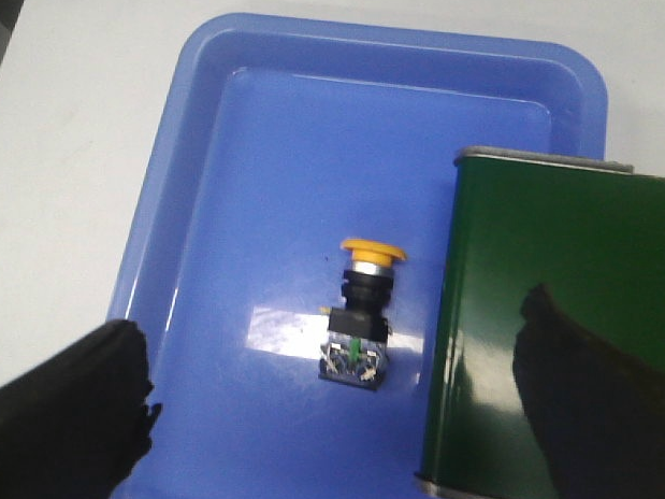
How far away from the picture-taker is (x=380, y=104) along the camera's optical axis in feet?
1.133

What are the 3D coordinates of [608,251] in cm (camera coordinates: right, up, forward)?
(12.7, -0.1, 24.5)

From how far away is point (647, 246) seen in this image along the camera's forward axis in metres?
0.244

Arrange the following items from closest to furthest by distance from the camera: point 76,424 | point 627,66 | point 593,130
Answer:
point 76,424 < point 593,130 < point 627,66

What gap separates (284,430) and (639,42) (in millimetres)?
329

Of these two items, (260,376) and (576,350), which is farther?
(260,376)

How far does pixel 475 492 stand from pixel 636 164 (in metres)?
0.216

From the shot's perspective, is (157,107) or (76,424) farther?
(157,107)

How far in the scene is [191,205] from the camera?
1.124ft

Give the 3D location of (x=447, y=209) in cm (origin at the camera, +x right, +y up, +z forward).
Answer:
(7.1, 2.5, 32.5)

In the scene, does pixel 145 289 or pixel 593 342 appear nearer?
pixel 593 342

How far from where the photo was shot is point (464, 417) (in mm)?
237

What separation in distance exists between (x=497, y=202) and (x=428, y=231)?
7.3 cm

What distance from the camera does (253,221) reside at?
340 millimetres

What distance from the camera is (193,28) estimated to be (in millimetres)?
378

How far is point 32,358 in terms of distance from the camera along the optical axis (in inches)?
13.26

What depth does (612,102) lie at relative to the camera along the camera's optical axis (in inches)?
12.97

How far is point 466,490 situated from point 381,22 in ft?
0.948

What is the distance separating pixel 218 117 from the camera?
35.7 centimetres

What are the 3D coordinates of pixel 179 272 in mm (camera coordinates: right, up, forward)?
(-97, -15, 337)

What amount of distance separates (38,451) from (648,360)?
24.1 centimetres

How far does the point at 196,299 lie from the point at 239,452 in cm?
9.4

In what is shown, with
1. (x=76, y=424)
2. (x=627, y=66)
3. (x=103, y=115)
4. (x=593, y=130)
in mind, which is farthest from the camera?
(x=103, y=115)
